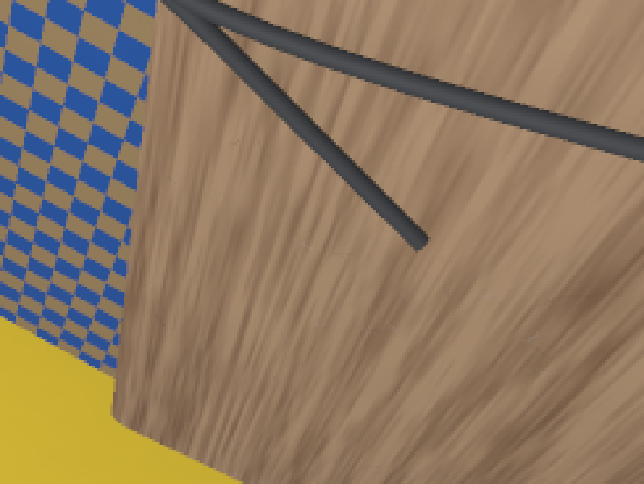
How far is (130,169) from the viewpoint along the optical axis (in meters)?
0.33

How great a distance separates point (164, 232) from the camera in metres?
0.35

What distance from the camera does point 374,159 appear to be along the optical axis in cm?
28.9

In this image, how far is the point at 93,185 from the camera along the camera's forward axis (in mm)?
348

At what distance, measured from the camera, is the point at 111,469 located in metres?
0.69

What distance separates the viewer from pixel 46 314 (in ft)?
1.42

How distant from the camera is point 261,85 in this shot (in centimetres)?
27.6

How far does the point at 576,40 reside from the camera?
238 millimetres
